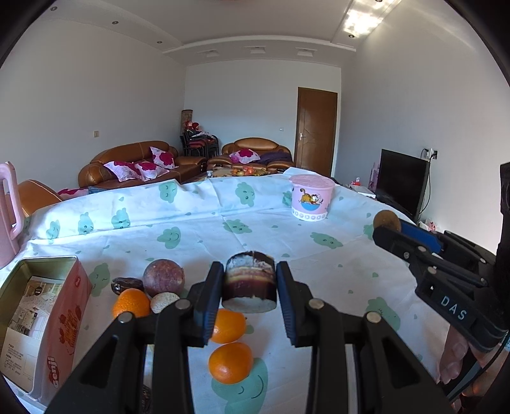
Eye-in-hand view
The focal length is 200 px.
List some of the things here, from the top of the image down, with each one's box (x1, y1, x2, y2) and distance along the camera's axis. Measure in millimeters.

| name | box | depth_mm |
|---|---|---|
| brown leather sofa | [207, 137, 294, 174] | 3638 |
| brown leather sofa | [78, 141, 206, 189] | 1702 |
| pink floral pillow | [150, 146, 175, 169] | 2761 |
| black television | [375, 149, 430, 223] | 1264 |
| pink floral pillow | [229, 149, 260, 164] | 3320 |
| pink floral pillow | [104, 161, 142, 182] | 1849 |
| pink floral pillow | [135, 161, 169, 182] | 2209 |
| pink paper cup | [289, 174, 335, 222] | 383 |
| small orange | [112, 288, 150, 319] | 147 |
| small orange | [211, 309, 246, 344] | 151 |
| small orange | [208, 342, 253, 384] | 114 |

